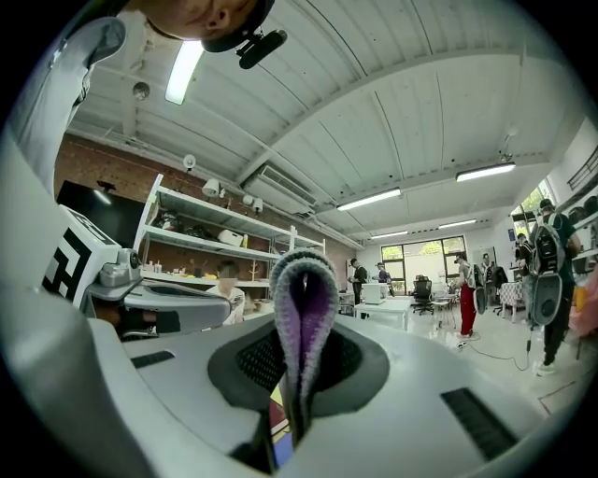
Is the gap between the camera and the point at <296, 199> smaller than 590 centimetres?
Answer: yes
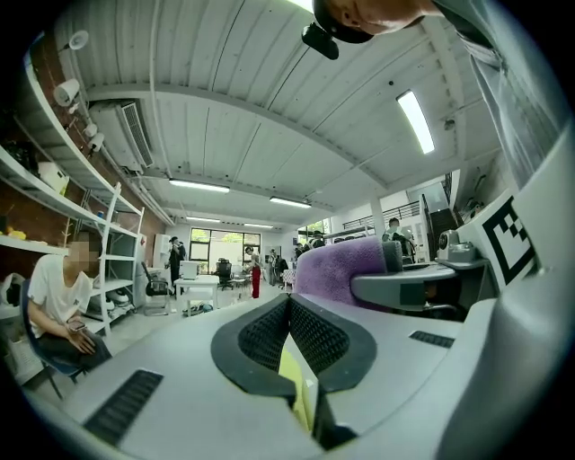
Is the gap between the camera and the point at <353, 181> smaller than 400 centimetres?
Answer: yes
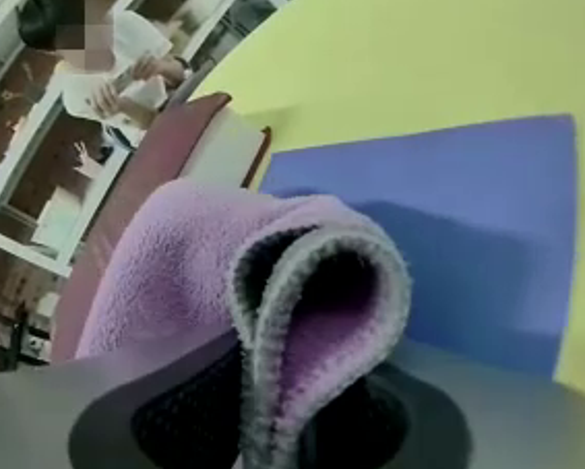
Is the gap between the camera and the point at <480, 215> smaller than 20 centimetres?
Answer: yes
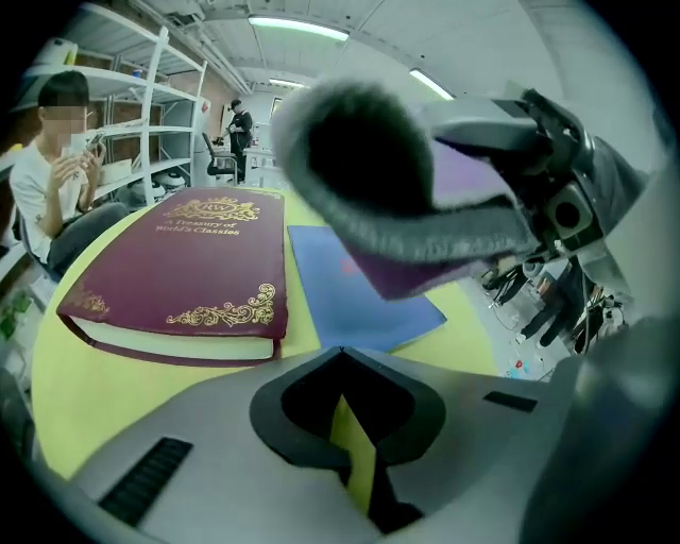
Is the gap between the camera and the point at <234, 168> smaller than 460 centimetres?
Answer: yes
